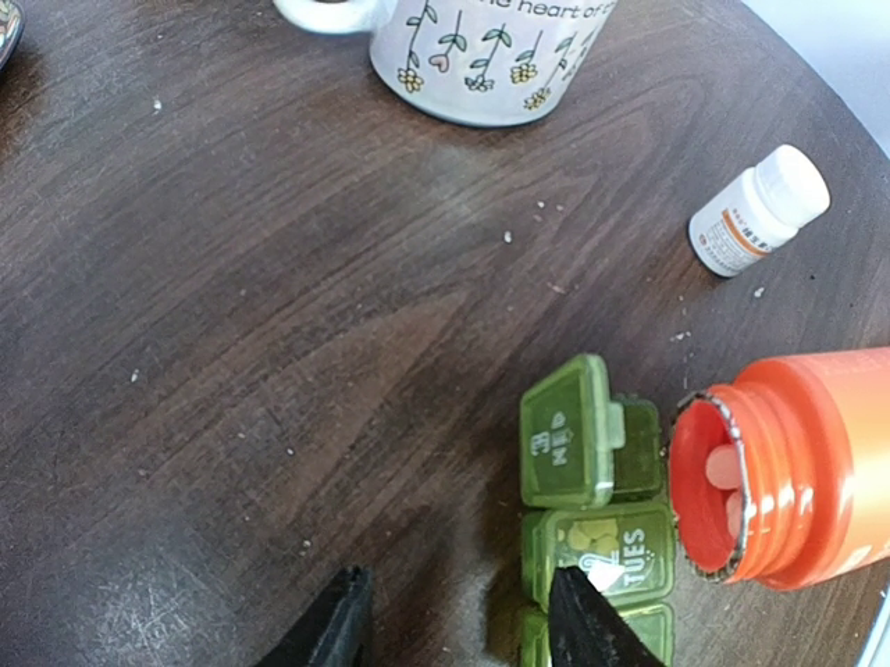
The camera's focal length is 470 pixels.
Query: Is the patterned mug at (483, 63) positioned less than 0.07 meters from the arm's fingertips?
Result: no
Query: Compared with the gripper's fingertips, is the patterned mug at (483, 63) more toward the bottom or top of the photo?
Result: top
